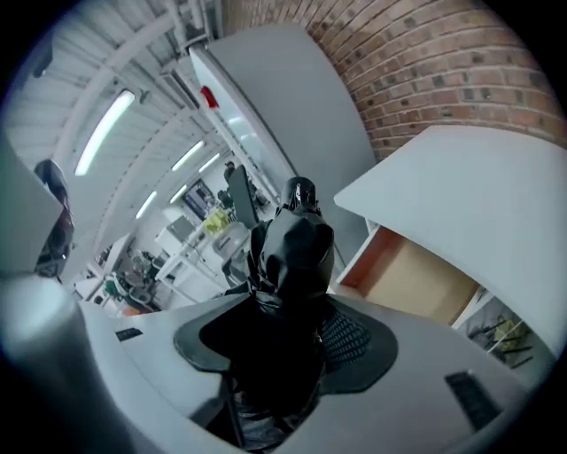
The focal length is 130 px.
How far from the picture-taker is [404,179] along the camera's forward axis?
0.725 feet

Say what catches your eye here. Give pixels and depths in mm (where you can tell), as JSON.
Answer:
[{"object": "umbrella", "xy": [293, 252], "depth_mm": 71}, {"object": "drawer", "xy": [416, 279]}]

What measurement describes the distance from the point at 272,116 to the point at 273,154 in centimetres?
15.6

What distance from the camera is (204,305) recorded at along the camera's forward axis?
6.6 cm

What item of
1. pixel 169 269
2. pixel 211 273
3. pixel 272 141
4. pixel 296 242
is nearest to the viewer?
pixel 296 242

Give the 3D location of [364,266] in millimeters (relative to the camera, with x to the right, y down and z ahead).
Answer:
(239, 107, 360)

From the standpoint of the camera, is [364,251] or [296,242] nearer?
[296,242]

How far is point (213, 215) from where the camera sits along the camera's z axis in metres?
2.91

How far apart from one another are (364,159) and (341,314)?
809 mm

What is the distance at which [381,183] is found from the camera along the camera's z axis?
0.25m

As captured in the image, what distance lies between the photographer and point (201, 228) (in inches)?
63.63

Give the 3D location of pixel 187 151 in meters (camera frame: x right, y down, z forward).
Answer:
(-2.611, -2.139, 2.834)

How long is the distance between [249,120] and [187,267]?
1634mm

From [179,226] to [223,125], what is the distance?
1158 millimetres

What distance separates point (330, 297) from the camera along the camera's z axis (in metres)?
0.08

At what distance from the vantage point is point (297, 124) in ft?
1.53

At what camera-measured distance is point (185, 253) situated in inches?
48.02
